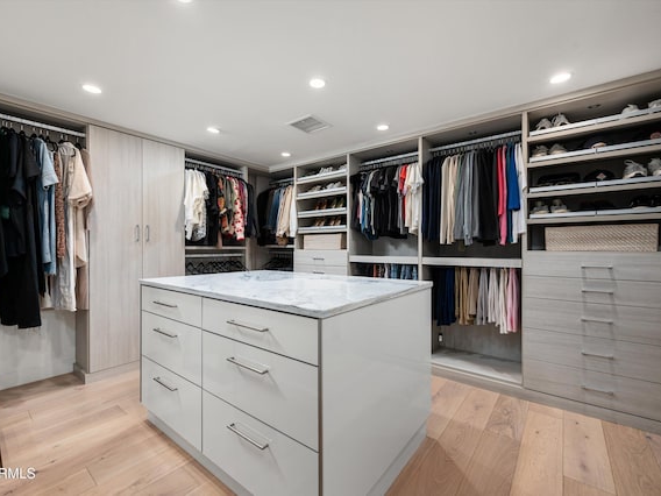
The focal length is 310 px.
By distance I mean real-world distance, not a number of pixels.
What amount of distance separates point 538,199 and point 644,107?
35.2 inches

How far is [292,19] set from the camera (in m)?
1.51

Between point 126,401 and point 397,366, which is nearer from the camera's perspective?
point 397,366

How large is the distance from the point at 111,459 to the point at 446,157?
10.7 feet

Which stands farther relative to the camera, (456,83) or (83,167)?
(83,167)

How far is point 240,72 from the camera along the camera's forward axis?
6.49 ft

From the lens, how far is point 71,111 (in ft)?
8.08

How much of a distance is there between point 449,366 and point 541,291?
3.28 ft

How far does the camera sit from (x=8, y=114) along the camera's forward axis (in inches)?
94.7

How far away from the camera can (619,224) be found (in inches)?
84.1

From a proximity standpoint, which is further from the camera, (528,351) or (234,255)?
(234,255)

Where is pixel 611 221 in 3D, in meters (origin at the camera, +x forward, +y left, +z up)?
(2.24, -2.01, 0.19)

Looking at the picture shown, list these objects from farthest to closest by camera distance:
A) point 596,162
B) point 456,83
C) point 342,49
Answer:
point 596,162, point 456,83, point 342,49

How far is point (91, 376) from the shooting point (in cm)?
258

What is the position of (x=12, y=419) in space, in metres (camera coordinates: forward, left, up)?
(1.99, 2.11, -1.14)

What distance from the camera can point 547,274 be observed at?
2282 mm

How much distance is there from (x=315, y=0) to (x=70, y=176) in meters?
2.42

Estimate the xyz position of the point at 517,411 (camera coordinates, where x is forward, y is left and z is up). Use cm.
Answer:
(218, -131, -115)

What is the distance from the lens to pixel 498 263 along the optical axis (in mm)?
2539

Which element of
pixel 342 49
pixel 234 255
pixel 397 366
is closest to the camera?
pixel 397 366

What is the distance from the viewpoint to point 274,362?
1159mm

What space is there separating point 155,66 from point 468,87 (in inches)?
82.4

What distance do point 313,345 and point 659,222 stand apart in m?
2.64
